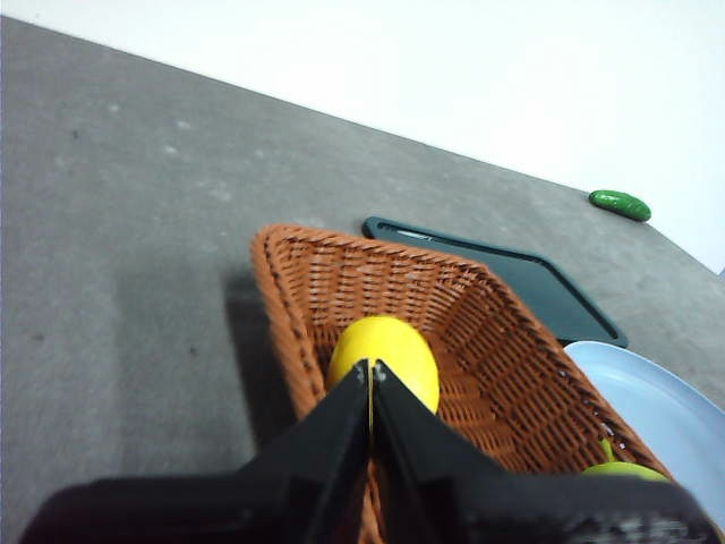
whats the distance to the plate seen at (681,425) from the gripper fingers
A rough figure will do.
17 in
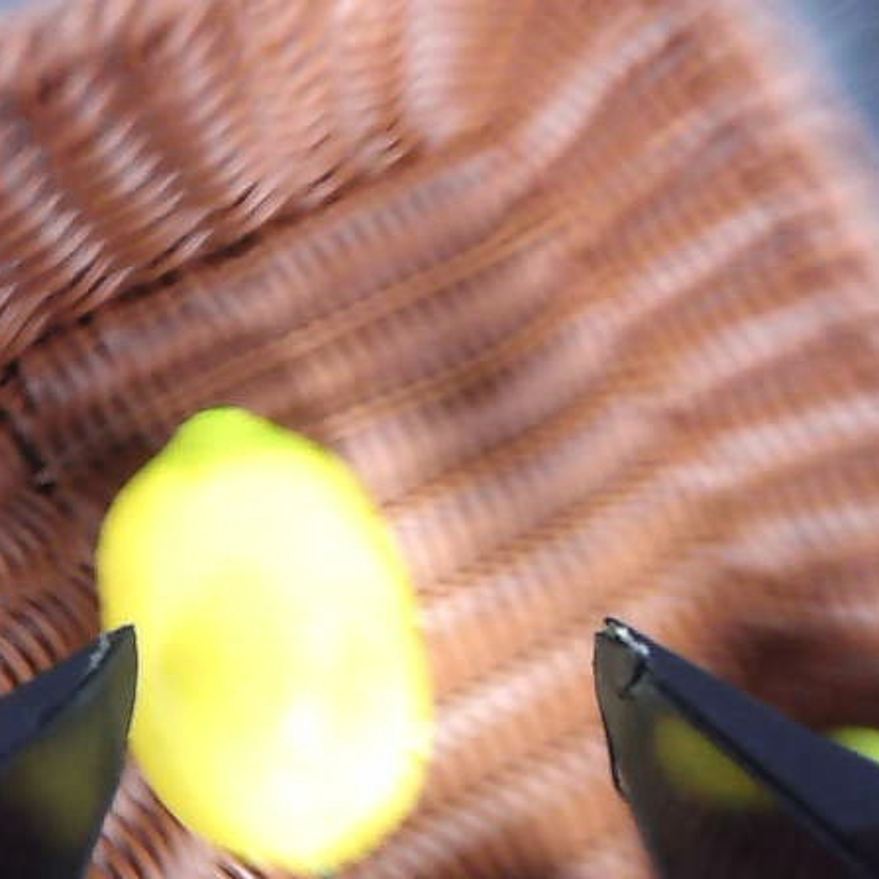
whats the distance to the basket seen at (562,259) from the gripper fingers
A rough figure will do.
5 in
